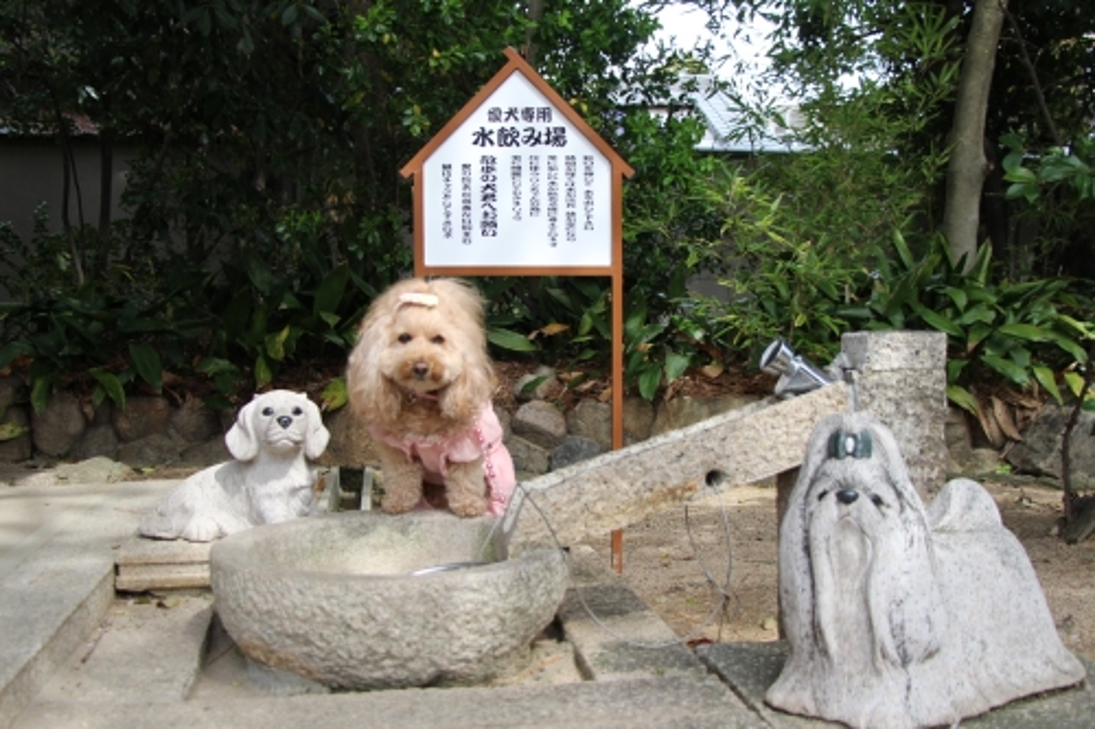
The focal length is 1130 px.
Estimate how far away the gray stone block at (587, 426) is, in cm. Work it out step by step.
Endpoints: (600, 401), (600, 451)
Actual size ≈ 32.5 cm
Apparent size = 451 - 401 = 50 px
Depth = focal length · actual size / apparent size = 1130 · 32.5 / 50 = 734.5 cm
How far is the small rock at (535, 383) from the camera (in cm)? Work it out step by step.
Endpoints: (515, 397), (556, 375)
Actual size ≈ 30.8 cm
Apparent size = √((556 - 515)² + (397 - 375)²) = 47 px
Depth = focal length · actual size / apparent size = 1130 · 30.8 / 47 = 740.5 cm
